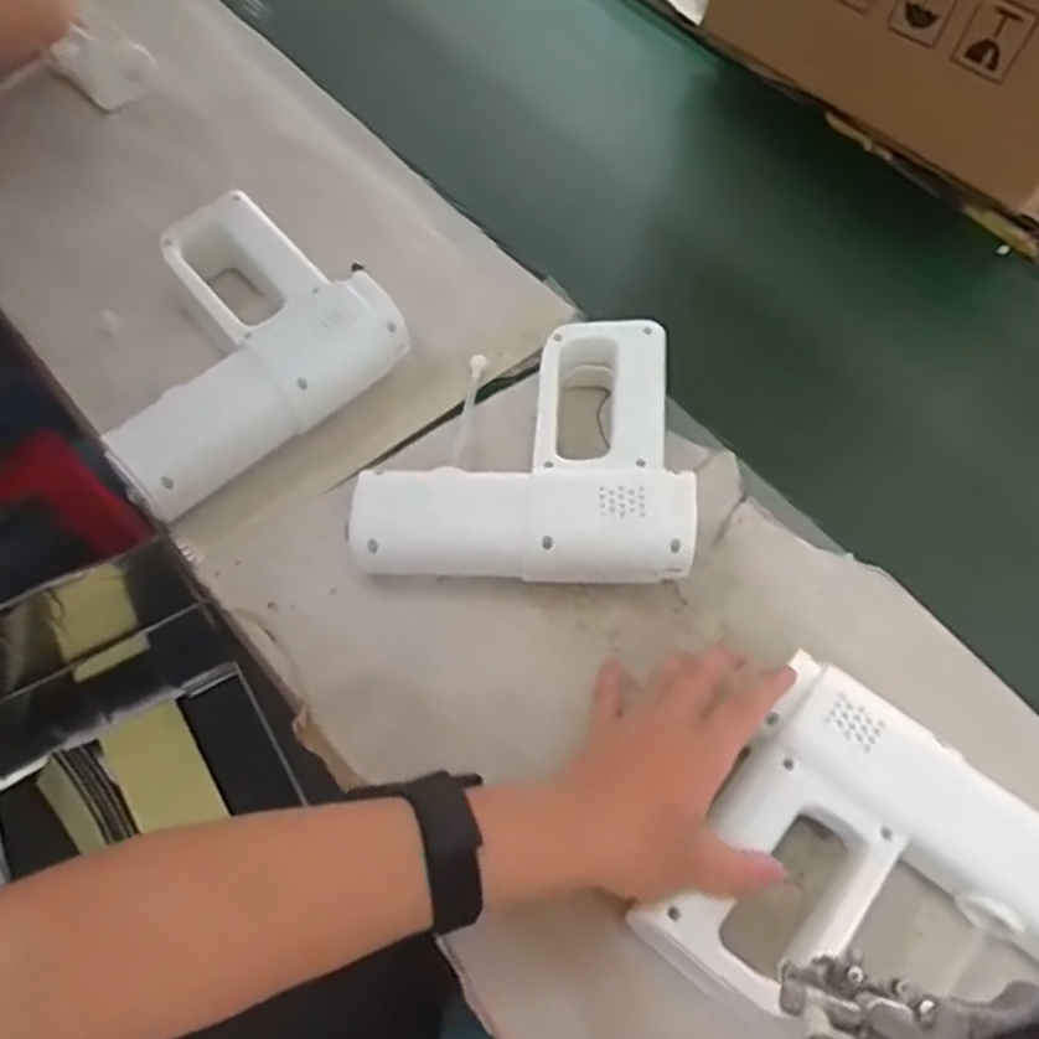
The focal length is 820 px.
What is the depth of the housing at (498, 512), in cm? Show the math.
Endpoints: (353, 491), (696, 489)
Actual size ≈ 22.9 cm
Size in pixels = sqrt((696 - 353)^2 + (491 - 489)^2) = 343 px
Distance = focal length * actual size / size in pixels = 820 * 22.9 / 343 = 54.7 cm
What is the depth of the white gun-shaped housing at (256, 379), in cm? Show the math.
Endpoints: (106, 453), (363, 268)
Actual size ≈ 22.4 cm
Size in pixels = sqrt((363 - 106)^2 + (453 - 268)^2) = 317 px
Distance = focal length * actual size / size in pixels = 820 * 22.4 / 317 = 57.9 cm
